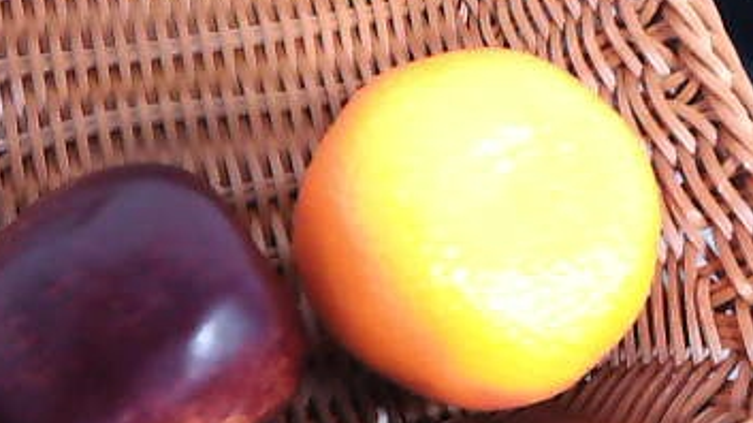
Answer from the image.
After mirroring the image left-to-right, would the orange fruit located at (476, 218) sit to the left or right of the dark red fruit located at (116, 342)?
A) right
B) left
B) left
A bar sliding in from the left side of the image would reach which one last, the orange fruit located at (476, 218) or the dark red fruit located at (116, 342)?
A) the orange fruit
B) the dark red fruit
A) the orange fruit
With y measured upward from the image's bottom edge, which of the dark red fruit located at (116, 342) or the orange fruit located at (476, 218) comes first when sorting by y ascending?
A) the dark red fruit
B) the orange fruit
A) the dark red fruit
